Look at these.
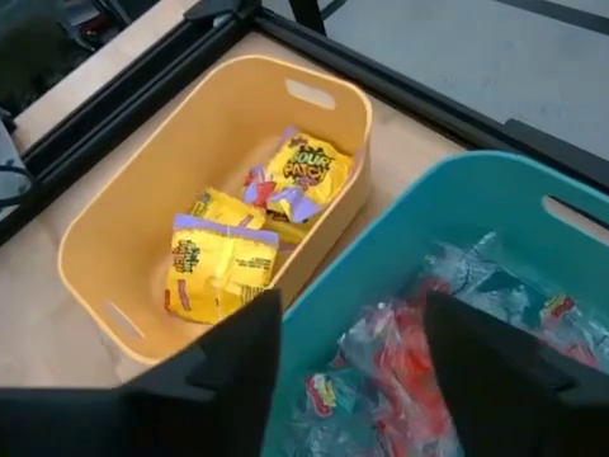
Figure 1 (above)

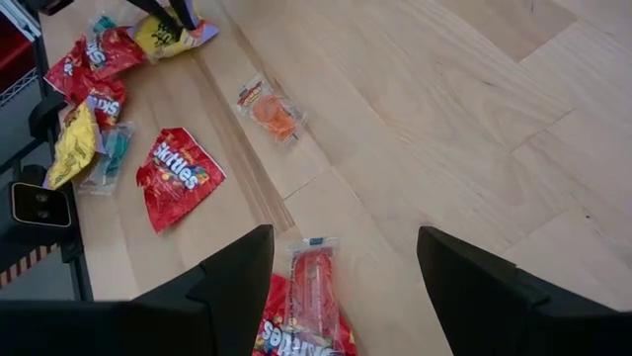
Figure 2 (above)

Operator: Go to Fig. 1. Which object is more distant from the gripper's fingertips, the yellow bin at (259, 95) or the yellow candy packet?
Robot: yellow bin
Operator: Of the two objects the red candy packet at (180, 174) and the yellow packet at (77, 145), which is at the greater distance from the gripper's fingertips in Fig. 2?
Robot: yellow packet
